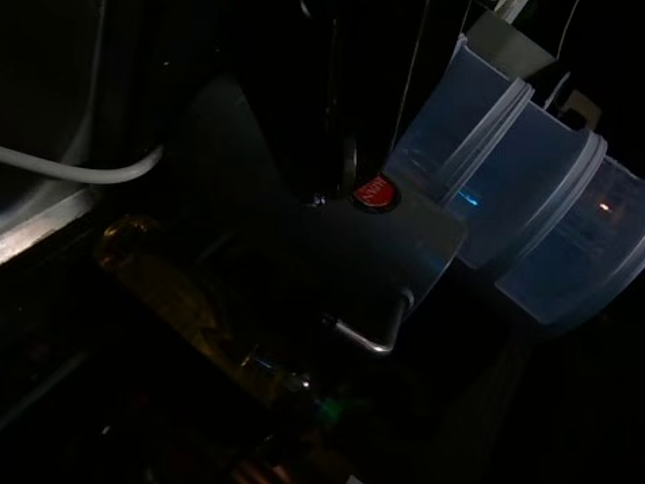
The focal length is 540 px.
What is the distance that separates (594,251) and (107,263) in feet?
1.74

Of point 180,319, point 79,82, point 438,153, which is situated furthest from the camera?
point 438,153

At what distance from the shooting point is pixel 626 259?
1.972 feet

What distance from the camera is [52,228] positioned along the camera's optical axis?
1.394 ft

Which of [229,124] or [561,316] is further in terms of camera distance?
[561,316]

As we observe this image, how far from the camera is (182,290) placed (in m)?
0.51

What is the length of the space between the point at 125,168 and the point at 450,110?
0.39 metres

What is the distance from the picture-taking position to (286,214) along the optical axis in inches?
17.24

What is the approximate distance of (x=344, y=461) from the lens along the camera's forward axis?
53.9 cm

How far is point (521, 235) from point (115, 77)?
45.3 cm

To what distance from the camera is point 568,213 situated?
65.7cm

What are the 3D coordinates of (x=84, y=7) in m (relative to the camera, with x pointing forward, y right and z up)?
(0.348, -0.157, 0.155)

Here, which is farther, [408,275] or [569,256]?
[569,256]

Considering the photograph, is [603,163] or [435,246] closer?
[435,246]

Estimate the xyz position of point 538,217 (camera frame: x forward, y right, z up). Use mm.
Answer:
(610, 236, 26)

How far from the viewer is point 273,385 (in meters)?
0.48

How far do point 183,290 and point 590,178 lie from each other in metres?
0.46

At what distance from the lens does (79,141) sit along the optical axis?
41.8cm

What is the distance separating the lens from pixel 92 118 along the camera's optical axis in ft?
1.34

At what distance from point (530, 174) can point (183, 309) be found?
43.6cm

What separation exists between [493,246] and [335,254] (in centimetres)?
27.4

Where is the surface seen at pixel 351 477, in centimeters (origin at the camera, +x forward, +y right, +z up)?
(53.2, 2.9, -23.7)

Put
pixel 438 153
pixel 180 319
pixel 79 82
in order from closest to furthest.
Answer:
1. pixel 79 82
2. pixel 180 319
3. pixel 438 153
